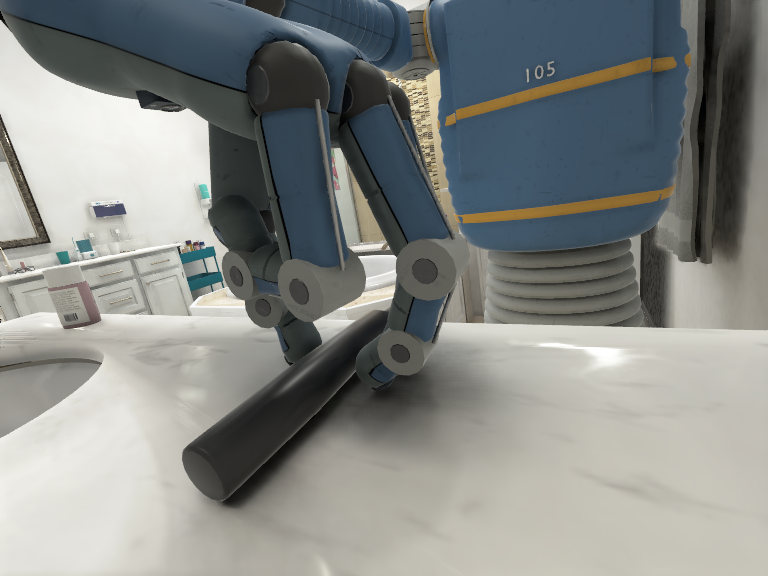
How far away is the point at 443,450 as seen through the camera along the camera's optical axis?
0.15 metres

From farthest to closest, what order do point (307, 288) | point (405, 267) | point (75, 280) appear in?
point (75, 280), point (405, 267), point (307, 288)

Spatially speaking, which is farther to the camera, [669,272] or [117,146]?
[117,146]

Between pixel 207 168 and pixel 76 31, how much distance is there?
460.8 cm

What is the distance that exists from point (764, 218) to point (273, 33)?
996mm

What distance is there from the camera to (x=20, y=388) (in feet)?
1.55

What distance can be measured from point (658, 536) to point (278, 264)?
0.16 m

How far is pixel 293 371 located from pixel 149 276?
3428 millimetres

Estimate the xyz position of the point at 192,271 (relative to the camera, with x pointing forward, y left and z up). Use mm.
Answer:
(3945, 2114, 182)

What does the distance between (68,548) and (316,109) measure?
188mm

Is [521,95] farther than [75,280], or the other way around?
[521,95]

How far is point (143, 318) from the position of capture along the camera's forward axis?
49.9cm

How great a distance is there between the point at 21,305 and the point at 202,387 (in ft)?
9.97

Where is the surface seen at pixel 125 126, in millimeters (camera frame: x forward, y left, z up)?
(3395, 2455, 1534)

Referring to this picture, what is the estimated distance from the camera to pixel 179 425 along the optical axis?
0.686 feet

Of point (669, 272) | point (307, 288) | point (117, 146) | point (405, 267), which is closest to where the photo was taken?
point (307, 288)

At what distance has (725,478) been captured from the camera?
12.0 centimetres

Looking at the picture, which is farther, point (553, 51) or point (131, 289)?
point (131, 289)

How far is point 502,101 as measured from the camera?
0.72 metres

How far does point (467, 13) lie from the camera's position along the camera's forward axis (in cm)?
70.5

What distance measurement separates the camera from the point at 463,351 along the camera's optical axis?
0.791 ft

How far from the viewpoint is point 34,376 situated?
473 millimetres

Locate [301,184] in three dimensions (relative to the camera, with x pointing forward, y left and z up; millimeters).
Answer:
(129, 30, 37)
